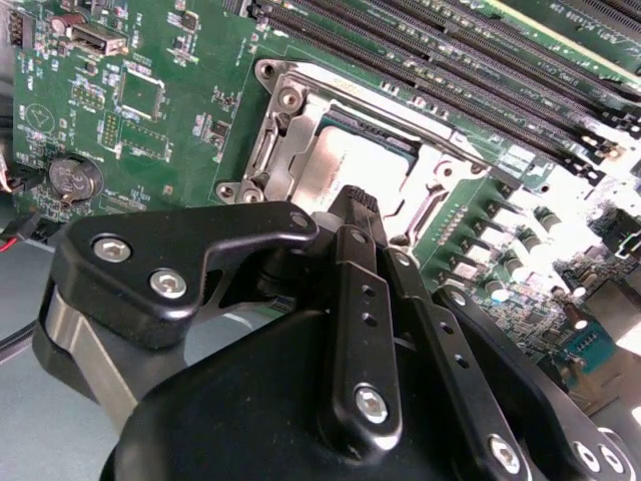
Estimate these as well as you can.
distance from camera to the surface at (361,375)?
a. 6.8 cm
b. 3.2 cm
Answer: a.
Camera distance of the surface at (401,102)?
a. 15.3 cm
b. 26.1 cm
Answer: a.
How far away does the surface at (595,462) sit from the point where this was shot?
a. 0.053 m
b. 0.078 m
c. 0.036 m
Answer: b.
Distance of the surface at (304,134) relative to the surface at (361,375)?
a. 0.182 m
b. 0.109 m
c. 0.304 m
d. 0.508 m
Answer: b.
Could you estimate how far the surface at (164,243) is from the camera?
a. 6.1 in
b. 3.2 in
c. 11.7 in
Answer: b.
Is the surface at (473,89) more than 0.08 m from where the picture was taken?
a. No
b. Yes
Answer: b.
